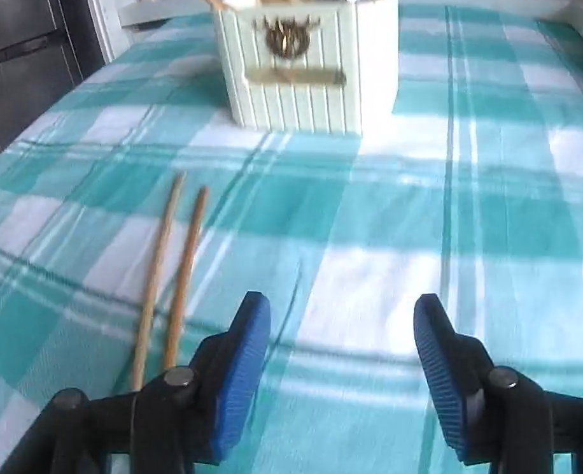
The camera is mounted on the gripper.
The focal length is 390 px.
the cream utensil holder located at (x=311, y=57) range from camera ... 30.3 centimeters.
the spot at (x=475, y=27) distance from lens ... 53.2 centimeters.
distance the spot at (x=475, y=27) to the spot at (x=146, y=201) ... 57.3 centimeters.
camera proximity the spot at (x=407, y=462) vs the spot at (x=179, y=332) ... The spot at (x=407, y=462).
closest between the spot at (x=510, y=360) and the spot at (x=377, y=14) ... The spot at (x=510, y=360).
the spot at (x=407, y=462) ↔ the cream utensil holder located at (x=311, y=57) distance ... 29.9 centimeters.
